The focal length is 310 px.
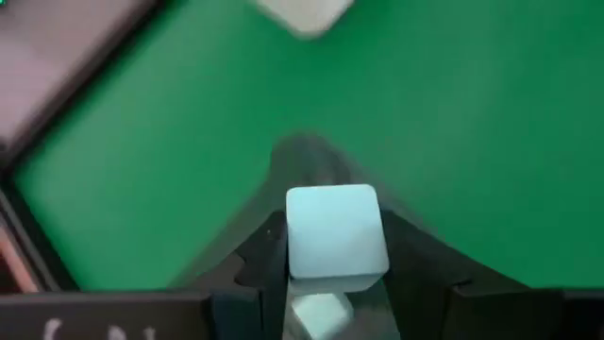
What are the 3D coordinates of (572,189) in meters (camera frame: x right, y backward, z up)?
(0.197, -0.222, -0.012)

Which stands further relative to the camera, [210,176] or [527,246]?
[210,176]

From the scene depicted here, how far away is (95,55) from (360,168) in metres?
0.31

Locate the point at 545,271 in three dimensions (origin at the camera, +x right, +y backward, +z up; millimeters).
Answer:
(171, -214, -70)

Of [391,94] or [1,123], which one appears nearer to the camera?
[391,94]

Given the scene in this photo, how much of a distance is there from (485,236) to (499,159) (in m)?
0.06

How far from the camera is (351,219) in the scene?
0.322ft

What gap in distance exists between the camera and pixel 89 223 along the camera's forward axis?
1.008ft

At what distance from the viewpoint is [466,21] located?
0.877ft

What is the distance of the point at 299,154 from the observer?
27.2 cm

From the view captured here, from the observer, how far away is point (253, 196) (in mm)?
272

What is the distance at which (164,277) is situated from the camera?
277 mm

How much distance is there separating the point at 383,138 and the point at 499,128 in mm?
91

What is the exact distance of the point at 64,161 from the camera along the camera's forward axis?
1.086ft

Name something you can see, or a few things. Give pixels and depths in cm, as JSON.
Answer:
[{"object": "mint block", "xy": [336, 231], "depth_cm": 9.6}]

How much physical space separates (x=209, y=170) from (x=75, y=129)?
0.18 metres

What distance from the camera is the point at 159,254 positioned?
0.930ft
